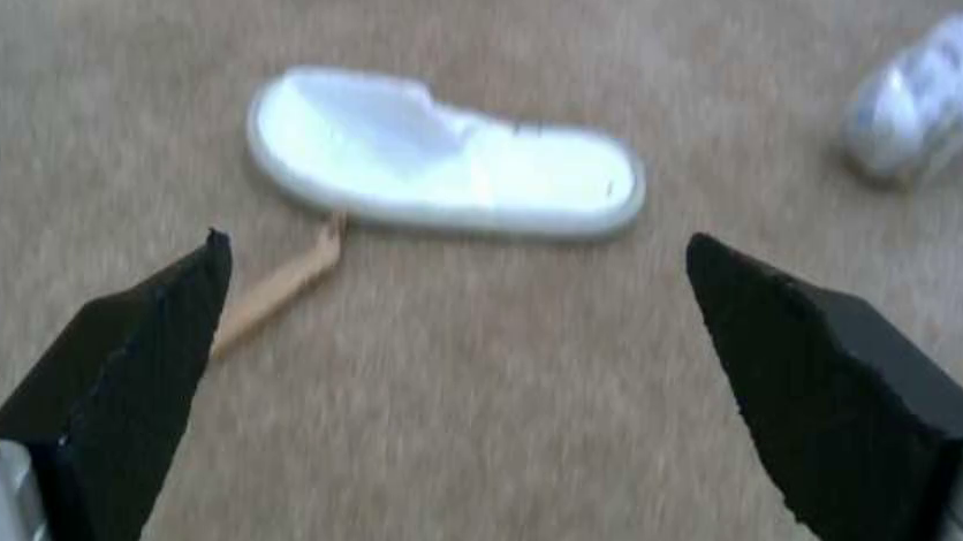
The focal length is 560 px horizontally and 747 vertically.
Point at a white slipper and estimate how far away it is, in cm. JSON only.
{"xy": [359, 144], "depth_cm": 38.5}
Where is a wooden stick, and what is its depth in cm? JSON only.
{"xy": [244, 313], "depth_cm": 30.6}
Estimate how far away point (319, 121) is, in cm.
39.2
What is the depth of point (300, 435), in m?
0.278
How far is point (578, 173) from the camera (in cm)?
39.8
